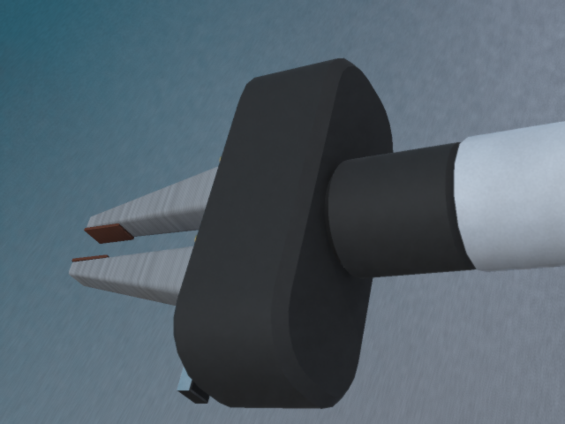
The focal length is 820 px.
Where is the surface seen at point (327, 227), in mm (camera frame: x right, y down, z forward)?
(14, 5, 264)

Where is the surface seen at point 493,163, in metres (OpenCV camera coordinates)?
(0.061, -0.014, 0.236)

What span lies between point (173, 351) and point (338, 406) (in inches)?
14.54

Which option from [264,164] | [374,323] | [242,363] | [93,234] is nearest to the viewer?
[242,363]

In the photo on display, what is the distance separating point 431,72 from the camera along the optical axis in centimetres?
247.7

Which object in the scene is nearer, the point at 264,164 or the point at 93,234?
the point at 264,164

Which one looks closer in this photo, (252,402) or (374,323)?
(252,402)

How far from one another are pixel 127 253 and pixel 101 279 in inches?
64.94

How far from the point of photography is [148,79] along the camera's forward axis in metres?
2.44

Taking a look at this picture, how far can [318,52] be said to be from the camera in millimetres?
2546

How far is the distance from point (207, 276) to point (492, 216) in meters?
0.09

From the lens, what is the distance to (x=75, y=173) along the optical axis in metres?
2.13

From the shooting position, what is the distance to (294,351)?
9.43 inches

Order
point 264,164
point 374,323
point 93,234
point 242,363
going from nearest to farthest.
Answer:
1. point 242,363
2. point 264,164
3. point 93,234
4. point 374,323

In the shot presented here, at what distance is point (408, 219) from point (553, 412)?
1542mm

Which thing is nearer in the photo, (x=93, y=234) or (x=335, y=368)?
(x=335, y=368)

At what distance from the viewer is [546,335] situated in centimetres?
178.4

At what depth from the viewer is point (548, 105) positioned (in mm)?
2369

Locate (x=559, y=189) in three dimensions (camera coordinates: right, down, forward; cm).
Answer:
(7.6, -0.6, 22.4)

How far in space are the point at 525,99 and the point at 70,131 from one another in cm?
130.5

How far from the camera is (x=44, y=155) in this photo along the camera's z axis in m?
2.18

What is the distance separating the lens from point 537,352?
5.748 ft

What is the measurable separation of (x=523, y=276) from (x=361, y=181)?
1.74 m
